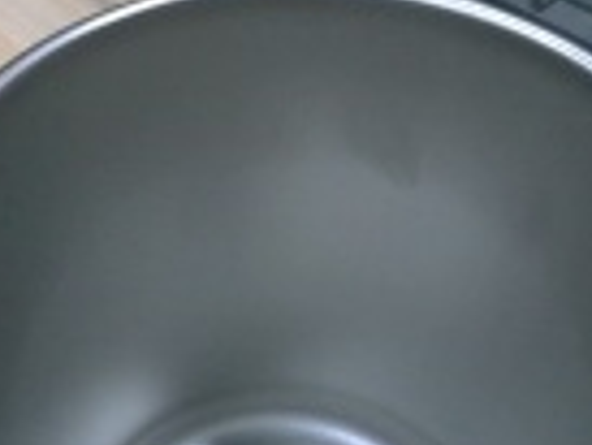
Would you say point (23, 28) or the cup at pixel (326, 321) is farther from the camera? Point (23, 28)
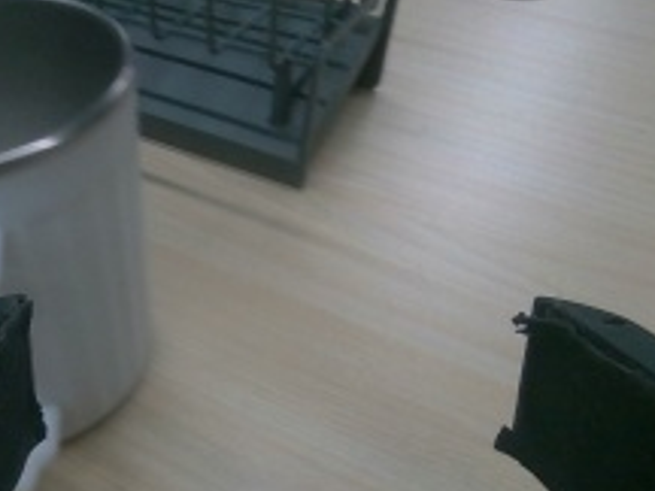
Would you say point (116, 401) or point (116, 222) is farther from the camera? Point (116, 401)
